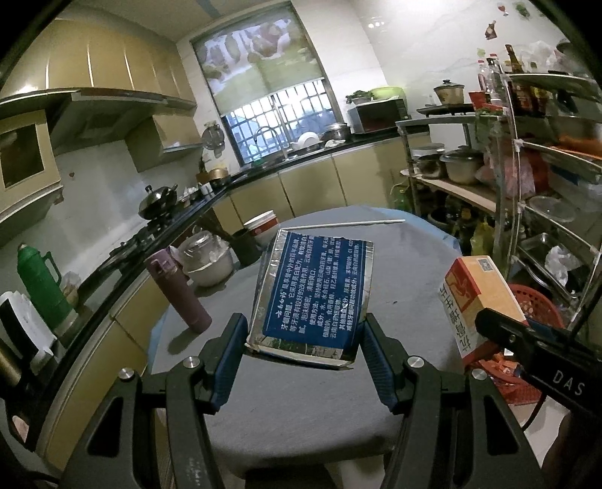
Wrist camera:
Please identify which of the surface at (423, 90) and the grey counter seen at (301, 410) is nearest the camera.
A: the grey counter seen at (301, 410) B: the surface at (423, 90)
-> A
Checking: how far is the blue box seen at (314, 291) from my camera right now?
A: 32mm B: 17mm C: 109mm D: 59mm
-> C
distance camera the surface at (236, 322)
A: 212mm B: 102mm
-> B
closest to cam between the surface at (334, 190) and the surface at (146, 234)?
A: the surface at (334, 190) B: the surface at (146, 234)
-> B
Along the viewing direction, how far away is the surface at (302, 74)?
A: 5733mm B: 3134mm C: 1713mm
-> C
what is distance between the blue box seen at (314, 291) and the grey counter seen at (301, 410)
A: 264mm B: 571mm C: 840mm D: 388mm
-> A
